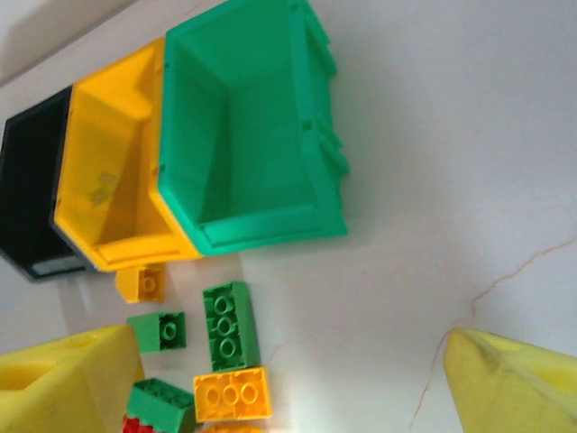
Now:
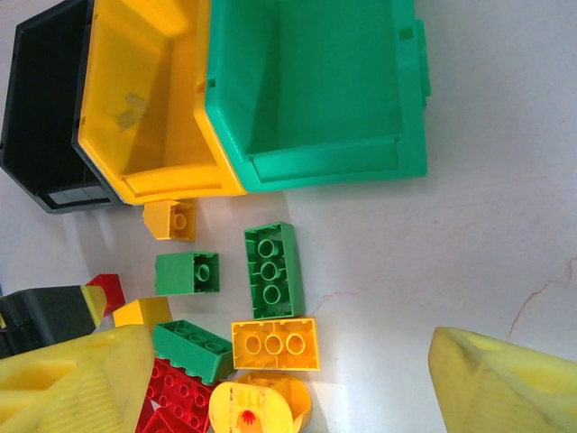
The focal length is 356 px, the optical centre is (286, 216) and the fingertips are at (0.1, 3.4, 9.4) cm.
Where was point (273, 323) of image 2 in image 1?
[229, 375]
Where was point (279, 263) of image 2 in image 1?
[233, 318]
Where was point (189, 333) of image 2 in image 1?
[158, 390]
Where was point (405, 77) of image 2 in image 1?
[309, 159]
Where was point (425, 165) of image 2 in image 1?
[344, 226]
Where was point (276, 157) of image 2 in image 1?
[222, 225]
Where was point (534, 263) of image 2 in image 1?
[446, 304]
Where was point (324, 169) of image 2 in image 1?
[263, 233]
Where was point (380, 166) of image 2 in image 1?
[307, 229]
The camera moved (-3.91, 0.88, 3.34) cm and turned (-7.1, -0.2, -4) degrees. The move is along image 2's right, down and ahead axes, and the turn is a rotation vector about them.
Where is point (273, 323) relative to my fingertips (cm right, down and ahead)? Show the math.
In image 1: (229, 375)
Lens distortion: small
With the camera's turn undone = (229, 375) rotated by (7.1, 0.2, 4) degrees = (224, 321)
Shift in x = 224 - 273 = -49 px
Pixels from centre = 224 - 286 = -62 px
Depth = (focal length · move right - pixels from centre · move ahead) / shift = (356 · (-3.91) - (-62) · 3.34) / (-49) = (-1391.96 - (-207.08)) / (-49) = -1184.88 / (-49) = 24.2 cm
Right of the camera = (x - centre x) · depth / focal length = (273 - 286) · 24.2 / 356 = -0.9 cm
Down from the camera = (y - centre y) · depth / focal length = (323 - 216) · 24.2 / 356 = 7.3 cm
Offset = (right, down, depth) - fingertips = (-0.9, 7.3, 24.2) - (0.1, 3.4, 9.4) = (-1.0, 3.9, 14.8) cm
Would the fingertips close on that exact spot? no
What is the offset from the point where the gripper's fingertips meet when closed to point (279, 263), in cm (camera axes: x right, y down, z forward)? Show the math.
In image 1: (233, 318)
Lens distortion: small
With the camera's turn undone = (233, 318) rotated by (7.1, 0.2, 4) degrees = (230, 268)
Shift in x = 230 - 279 = -49 px
Pixels from centre = 230 - 286 = -56 px
Depth = (focal length · move right - pixels from centre · move ahead) / shift = (356 · (-3.91) - (-56) · 3.34) / (-49) = (-1391.96 - (-187.04)) / (-49) = -1204.92 / (-49) = 24.6 cm
Right of the camera = (x - centre x) · depth / focal length = (279 - 286) · 24.6 / 356 = -0.5 cm
Down from the camera = (y - centre y) · depth / focal length = (263 - 216) · 24.6 / 356 = 3.2 cm
Offset = (right, down, depth) - fingertips = (-0.5, 3.2, 24.6) - (0.1, 3.4, 9.4) = (-0.6, -0.2, 15.2) cm
Would the fingertips close on that exact spot? no
